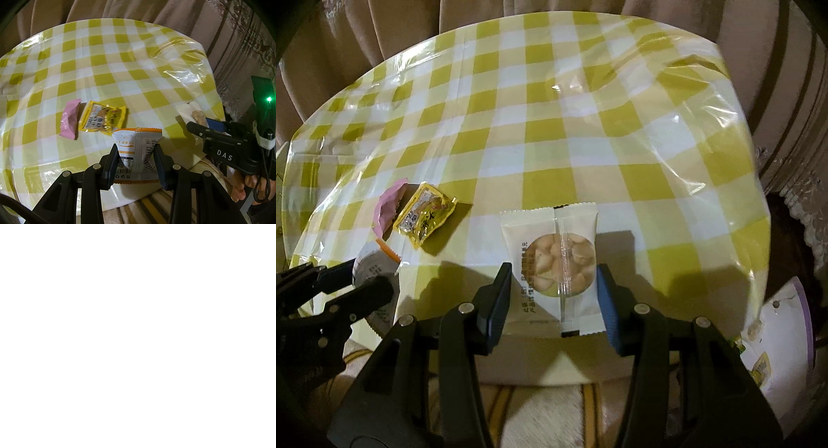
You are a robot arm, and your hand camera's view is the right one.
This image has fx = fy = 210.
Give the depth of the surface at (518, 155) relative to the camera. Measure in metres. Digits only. 0.258
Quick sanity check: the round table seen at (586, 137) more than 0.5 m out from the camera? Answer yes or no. No.
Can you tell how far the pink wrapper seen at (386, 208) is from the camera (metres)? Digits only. 0.208
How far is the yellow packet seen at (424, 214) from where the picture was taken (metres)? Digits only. 0.197
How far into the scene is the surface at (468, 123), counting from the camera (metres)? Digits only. 0.313
